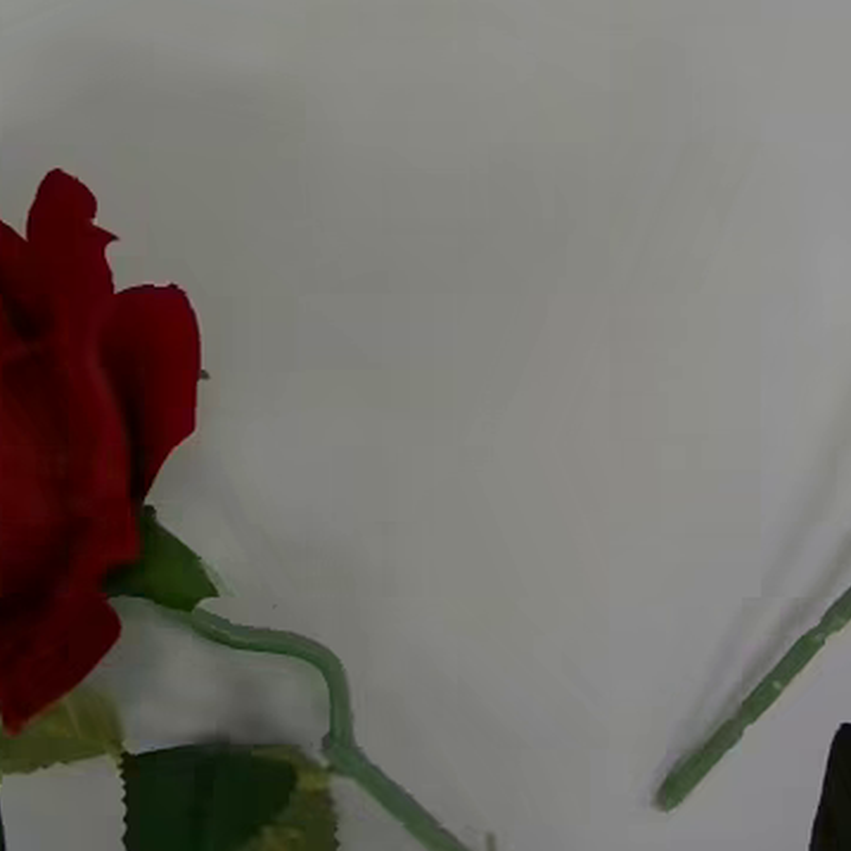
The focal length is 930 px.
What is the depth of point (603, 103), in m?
0.215
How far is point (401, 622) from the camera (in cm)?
21.8
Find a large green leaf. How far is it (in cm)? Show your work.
Position in the image: (176, 811)
Edge pixels: (126, 816), (284, 803)
Apparent span = sqrt((284 - 126)^2 + (816 - 803)^2) = 159 px
Real span: about 3.5 cm
Distance from the camera = focal length * real span / apparent span = 930 * 3.5 / 159 = 20.5 cm
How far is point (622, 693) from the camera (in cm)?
24.5
